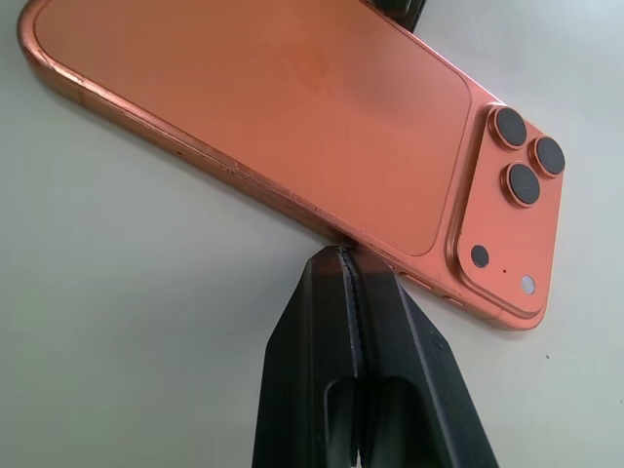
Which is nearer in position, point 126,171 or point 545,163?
point 126,171

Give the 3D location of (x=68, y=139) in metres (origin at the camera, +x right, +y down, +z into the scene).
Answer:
(-0.052, -0.021, 0.084)

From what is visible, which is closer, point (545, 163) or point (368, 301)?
point (368, 301)

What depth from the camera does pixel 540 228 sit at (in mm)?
123

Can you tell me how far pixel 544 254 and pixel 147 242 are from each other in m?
0.117

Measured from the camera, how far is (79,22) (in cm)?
8.2

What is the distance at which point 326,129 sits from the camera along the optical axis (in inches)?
3.98

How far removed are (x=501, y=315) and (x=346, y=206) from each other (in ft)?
0.188

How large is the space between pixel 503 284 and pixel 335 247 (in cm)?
5.5

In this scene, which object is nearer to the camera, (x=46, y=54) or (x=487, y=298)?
(x=46, y=54)

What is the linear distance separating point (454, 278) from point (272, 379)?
0.066 metres

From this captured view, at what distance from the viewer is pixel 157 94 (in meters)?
0.086

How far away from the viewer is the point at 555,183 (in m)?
0.132

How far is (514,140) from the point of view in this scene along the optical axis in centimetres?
12.4

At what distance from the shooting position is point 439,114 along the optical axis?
0.394ft

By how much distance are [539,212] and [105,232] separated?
0.416 ft

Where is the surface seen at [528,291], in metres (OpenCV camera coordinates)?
(0.068, 0.018, 0.117)

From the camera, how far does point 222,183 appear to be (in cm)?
9.4

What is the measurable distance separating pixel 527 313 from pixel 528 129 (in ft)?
0.207

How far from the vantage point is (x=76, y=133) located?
0.277 feet

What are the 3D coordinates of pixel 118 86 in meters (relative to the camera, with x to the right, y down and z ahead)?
(-0.041, -0.032, 0.083)
